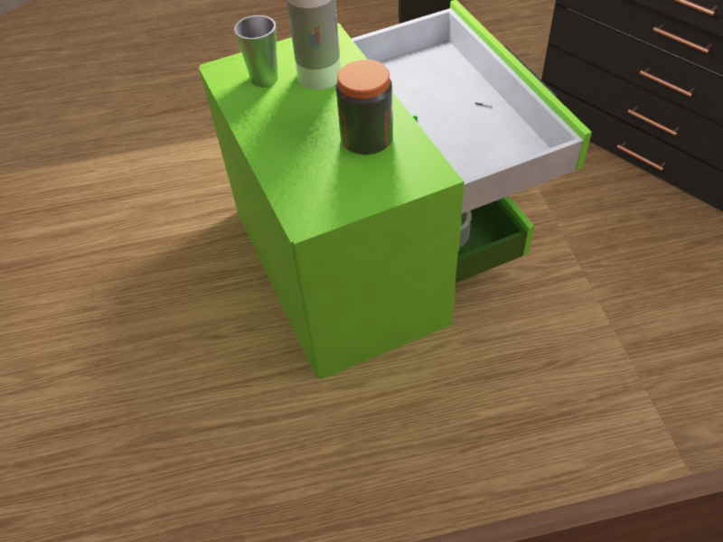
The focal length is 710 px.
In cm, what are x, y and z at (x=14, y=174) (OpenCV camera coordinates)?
(-80.2, -22.3, 164.7)

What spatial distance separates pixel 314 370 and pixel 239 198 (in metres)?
0.380

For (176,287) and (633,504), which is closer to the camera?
(633,504)

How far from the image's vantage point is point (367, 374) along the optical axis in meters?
1.274

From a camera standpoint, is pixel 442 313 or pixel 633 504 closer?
pixel 633 504

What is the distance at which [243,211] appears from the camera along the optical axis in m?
1.415

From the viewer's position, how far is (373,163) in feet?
3.515

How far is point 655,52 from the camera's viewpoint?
2.152 meters

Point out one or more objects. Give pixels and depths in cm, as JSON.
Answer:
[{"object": "cup", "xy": [258, 49], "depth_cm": 113.4}, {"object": "jar", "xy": [365, 107], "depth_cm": 100.6}]

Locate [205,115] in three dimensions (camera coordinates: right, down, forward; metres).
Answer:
(-0.604, -0.604, 2.760)

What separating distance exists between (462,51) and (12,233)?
1.018m

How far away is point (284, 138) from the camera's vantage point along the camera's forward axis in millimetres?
1117

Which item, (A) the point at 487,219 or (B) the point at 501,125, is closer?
(B) the point at 501,125

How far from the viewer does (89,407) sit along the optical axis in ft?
4.130

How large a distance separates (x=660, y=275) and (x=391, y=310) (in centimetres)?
129.8

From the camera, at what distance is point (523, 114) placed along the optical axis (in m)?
1.243

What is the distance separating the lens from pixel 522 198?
1.525m

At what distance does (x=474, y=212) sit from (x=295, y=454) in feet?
1.836
